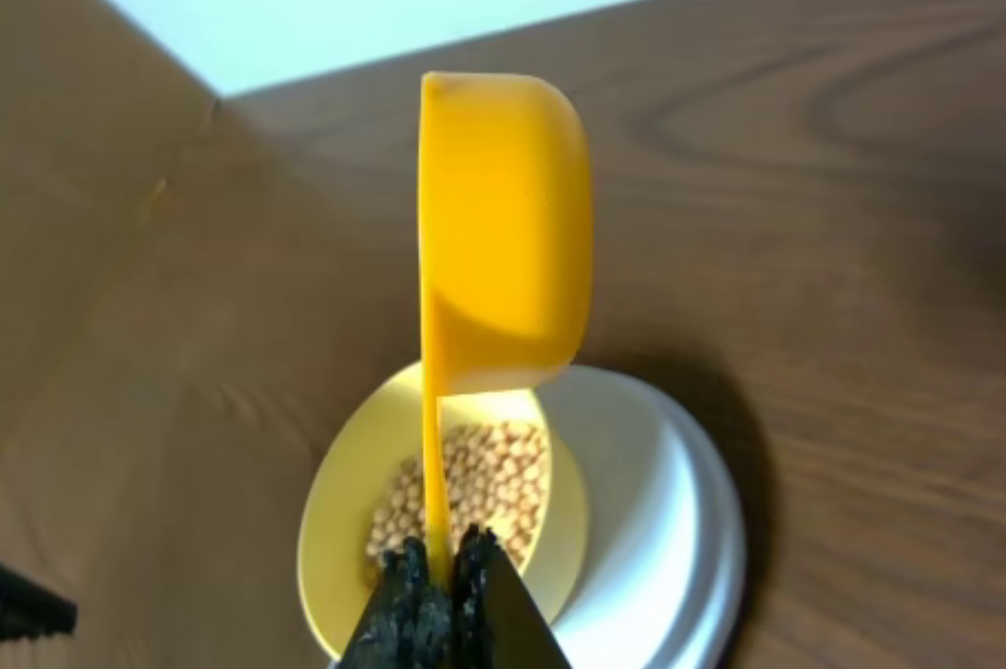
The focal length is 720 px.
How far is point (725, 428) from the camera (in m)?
0.284
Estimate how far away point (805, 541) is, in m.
0.246
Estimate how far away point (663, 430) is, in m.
0.258
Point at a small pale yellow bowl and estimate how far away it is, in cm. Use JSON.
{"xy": [377, 441], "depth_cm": 29.8}
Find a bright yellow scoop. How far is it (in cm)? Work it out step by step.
Pixel: (506, 169)
Edge pixels: (422, 330), (583, 330)
Apparent span = 583 - 422 = 161 px
True span ≈ 2.8 cm
Depth = focal length × true span / apparent span = 720 × 2.8 / 161 = 12.5 cm
